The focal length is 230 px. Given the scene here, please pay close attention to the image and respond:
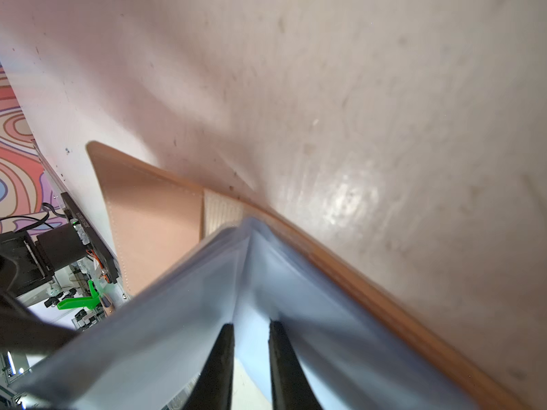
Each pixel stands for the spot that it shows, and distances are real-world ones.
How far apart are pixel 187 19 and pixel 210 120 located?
2.8 cm

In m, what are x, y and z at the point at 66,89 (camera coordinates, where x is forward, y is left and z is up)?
(0.170, 0.166, 0.087)

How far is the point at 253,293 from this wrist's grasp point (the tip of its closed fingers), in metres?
0.02

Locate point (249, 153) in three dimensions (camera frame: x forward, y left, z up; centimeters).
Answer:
(7.6, 0.8, 1.6)

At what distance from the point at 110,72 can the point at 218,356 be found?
5.37 inches

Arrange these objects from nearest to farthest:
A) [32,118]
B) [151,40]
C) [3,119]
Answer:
1. [151,40]
2. [32,118]
3. [3,119]

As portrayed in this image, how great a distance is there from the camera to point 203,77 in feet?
0.24

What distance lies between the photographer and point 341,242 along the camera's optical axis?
70mm

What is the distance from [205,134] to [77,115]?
173 mm

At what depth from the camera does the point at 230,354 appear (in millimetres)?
77

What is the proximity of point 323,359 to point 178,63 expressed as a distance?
110 millimetres

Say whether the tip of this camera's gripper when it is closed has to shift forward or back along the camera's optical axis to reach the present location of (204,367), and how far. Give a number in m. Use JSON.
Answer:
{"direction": "back", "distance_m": 0.026}

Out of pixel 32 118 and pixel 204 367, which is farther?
pixel 32 118

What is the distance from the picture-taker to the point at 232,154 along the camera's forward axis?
0.08 metres

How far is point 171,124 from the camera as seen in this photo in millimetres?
96

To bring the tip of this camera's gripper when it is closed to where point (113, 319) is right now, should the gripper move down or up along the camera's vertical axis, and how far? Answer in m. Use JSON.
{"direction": "up", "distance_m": 0.020}

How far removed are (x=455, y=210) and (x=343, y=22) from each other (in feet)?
0.14

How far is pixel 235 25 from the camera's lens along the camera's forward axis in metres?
0.06

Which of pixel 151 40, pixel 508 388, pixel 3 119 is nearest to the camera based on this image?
pixel 508 388

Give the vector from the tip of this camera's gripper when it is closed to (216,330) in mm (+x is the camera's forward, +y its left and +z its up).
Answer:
(7, 18, -3)

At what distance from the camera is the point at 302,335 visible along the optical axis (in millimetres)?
84

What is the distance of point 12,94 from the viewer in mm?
437

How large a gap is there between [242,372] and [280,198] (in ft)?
0.45

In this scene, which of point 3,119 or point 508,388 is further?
point 3,119

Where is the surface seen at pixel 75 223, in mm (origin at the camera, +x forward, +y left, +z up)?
(375, 349, -30)

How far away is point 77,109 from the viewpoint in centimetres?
17.1

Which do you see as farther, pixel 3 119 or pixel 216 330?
pixel 3 119
